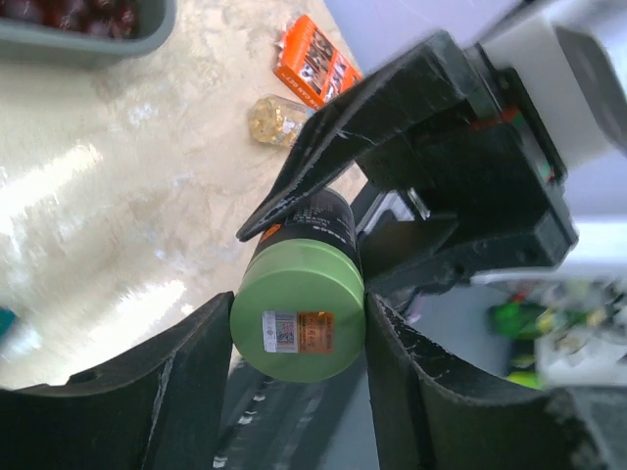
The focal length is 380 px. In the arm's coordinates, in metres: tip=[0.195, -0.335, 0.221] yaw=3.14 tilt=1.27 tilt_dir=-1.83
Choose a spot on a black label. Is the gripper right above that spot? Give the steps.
Black label: at (323, 219)
Spot straight below the gripper: (136, 335)
Error right in the image ≈ 0.016 m
Error up in the image ≈ 0.039 m
Image right, in the arm's axes = (cos(yaw), sin(yaw)) = (cos(3.14), sin(3.14)) = (-1.000, 0.002)
Image up, in the arm's axes = (-sin(yaw), cos(yaw)) = (-0.002, -1.000)
Move = error right × image right + error up × image up = 0.016 × (-1.000, 0.002) + 0.039 × (-0.002, -1.000) = (-0.016, -0.039) m
Goal = tip + move = (0.195, -0.335) + (-0.016, -0.039) = (0.179, -0.374) m
Distance to move = √((-0.016)² + (-0.039)²) = 0.042 m
Lined up (within 0.02 m)? 0.042 ≥ 0.02, so no
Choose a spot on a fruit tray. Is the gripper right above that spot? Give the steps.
Fruit tray: at (85, 46)
Spot straight below the gripper: (136, 335)
Error right in the image ≈ -0.082 m
Error up in the image ≈ 0.177 m
Image right, in the arm's axes = (cos(yaw), sin(yaw)) = (cos(3.14), sin(3.14)) = (-1.000, 0.002)
Image up, in the arm's axes = (-sin(yaw), cos(yaw)) = (-0.002, -1.000)
Move = error right × image right + error up × image up = -0.082 × (-1.000, 0.002) + 0.177 × (-0.002, -1.000) = (0.082, -0.177) m
Goal = tip + move = (0.195, -0.335) + (0.082, -0.177) = (0.277, -0.512) m
Distance to move = √(0.082² + (-0.177)²) = 0.195 m
Lined up (within 0.02 m)? 0.195 ≥ 0.02, so no
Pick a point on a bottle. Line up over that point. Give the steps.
Bottle: at (277, 117)
Spot straight below the gripper: (136, 335)
Error right in the image ≈ 0.092 m
Error up in the image ≈ 0.221 m
Image right, in the arm's axes = (cos(yaw), sin(yaw)) = (cos(3.14), sin(3.14)) = (-1.000, 0.002)
Image up, in the arm's axes = (-sin(yaw), cos(yaw)) = (-0.002, -1.000)
Move = error right × image right + error up × image up = 0.092 × (-1.000, 0.002) + 0.221 × (-0.002, -1.000) = (-0.092, -0.221) m
Goal = tip + move = (0.195, -0.335) + (-0.092, -0.221) = (0.103, -0.556) m
Distance to move = √((-0.092)² + (-0.221)²) = 0.239 m
Already lined up (within 0.02 m)? 0.239 ≥ 0.02, so no
